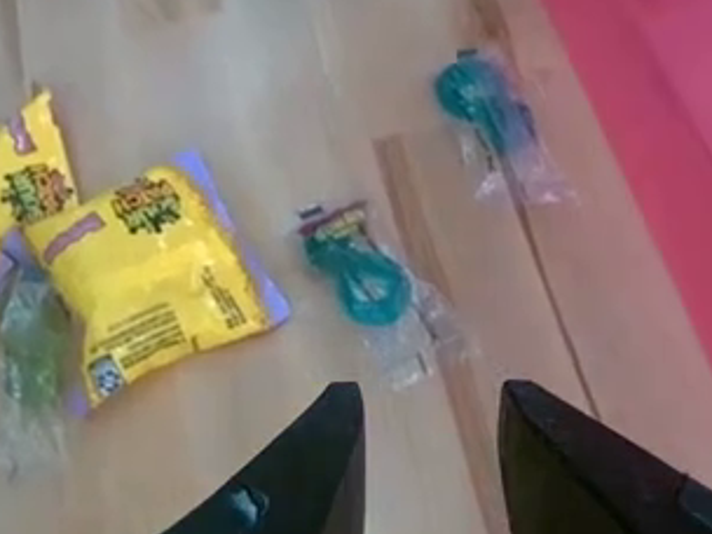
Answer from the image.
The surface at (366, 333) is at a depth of 0.26 m.
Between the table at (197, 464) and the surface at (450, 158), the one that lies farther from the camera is the surface at (450, 158).
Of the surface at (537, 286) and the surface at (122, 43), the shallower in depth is the surface at (537, 286).
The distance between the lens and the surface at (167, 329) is 0.25 m.
